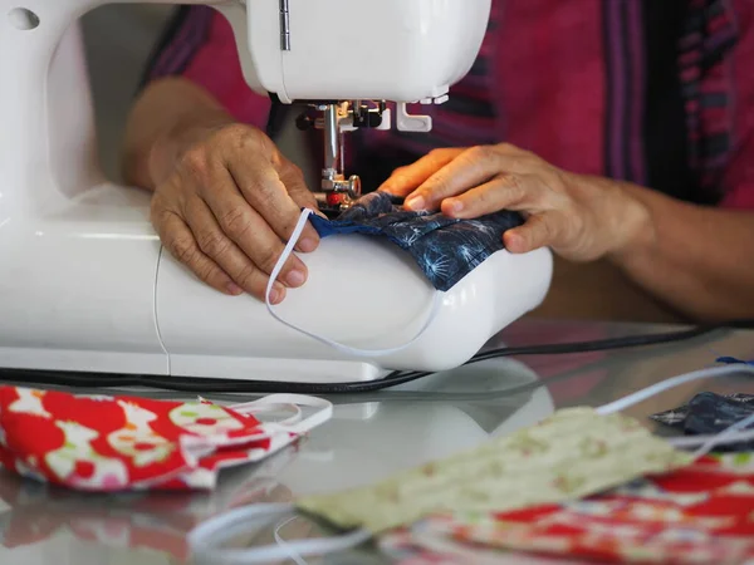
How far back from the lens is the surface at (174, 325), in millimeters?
Maybe 966 mm.
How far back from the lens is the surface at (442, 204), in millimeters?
Maybe 982 mm.
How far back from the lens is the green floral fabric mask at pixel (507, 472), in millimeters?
Maybe 773 mm.
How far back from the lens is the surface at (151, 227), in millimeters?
Maybe 994 mm.
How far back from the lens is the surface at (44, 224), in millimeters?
Maybe 1003 mm.
